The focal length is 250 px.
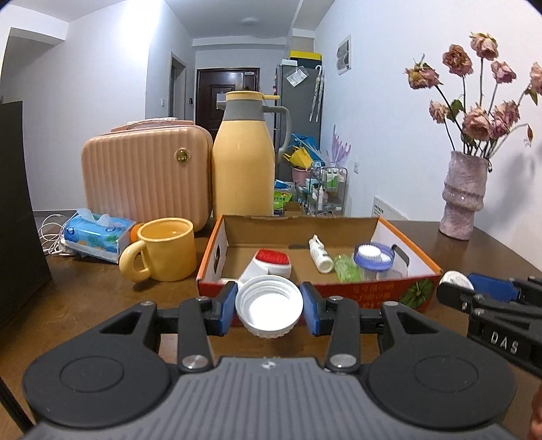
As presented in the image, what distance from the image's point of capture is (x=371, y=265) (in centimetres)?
35.5

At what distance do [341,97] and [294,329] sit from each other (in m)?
2.360

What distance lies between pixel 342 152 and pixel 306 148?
21.76 inches

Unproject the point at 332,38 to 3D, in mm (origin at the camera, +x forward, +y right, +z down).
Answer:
(2167, 683, -2075)

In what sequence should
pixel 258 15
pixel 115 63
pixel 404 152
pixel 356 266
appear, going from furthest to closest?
pixel 258 15, pixel 115 63, pixel 404 152, pixel 356 266

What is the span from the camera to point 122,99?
2.187 metres

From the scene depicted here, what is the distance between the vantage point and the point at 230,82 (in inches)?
163.73

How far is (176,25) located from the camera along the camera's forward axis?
2.620 m

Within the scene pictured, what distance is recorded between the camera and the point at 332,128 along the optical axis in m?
2.486

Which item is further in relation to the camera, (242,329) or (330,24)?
(330,24)

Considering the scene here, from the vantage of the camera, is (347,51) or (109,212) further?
(347,51)

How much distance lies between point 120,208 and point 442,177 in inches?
46.54

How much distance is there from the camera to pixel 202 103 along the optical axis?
4278 mm

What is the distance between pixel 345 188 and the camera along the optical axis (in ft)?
6.994

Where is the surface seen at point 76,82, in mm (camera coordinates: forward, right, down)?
(1994, -2335, -1733)

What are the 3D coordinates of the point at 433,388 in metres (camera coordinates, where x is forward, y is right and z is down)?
(0.042, 0.039, 0.039)

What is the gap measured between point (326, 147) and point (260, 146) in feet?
7.763

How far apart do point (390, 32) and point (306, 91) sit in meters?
1.720

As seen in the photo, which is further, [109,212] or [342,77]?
[342,77]

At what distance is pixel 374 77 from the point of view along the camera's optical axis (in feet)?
4.735

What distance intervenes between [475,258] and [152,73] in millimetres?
3150

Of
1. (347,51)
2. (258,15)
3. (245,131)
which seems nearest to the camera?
(245,131)

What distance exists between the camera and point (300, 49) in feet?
10.017
